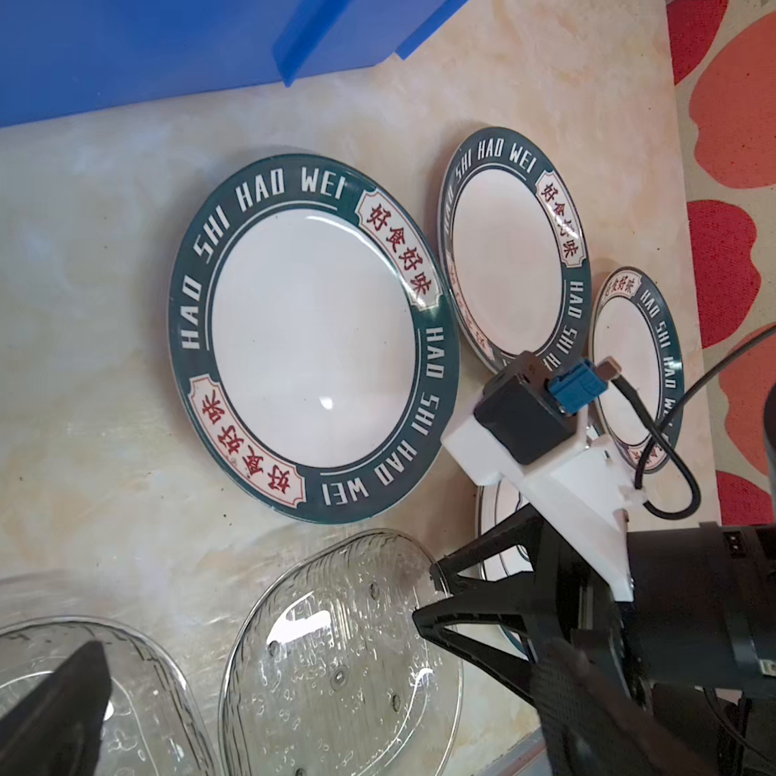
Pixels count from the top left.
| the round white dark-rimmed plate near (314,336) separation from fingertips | 17.8 centimeters |
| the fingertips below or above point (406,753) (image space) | above |
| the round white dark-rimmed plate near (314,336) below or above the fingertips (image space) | above |
